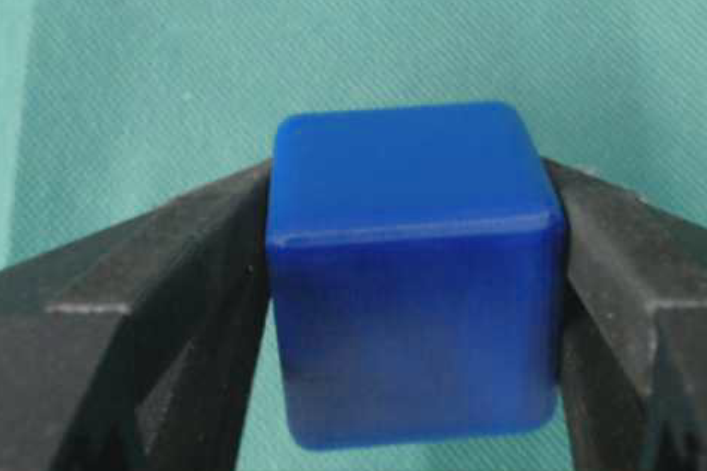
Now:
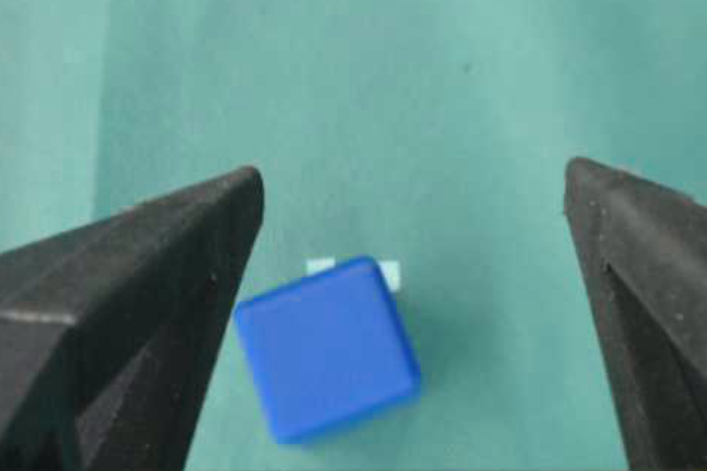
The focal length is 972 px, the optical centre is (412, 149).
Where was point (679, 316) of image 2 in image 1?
on the gripper
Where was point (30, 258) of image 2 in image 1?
on the gripper
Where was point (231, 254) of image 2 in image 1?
on the gripper
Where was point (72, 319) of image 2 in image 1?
on the gripper
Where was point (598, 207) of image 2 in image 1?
on the gripper
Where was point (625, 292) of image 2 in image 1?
on the gripper
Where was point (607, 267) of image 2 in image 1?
on the gripper
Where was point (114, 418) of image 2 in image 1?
on the gripper
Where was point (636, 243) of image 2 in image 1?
on the gripper
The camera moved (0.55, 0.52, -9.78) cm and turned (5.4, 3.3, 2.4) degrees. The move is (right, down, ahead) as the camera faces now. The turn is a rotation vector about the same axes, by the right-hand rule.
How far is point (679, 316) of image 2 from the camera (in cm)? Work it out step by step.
Same point in image 1: it moves with the camera, so can't triangulate
Depth by eye ≈ 10.9 cm
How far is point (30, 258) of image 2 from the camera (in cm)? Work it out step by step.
Same point in image 1: it moves with the camera, so can't triangulate
Depth by eye ≈ 10.5 cm
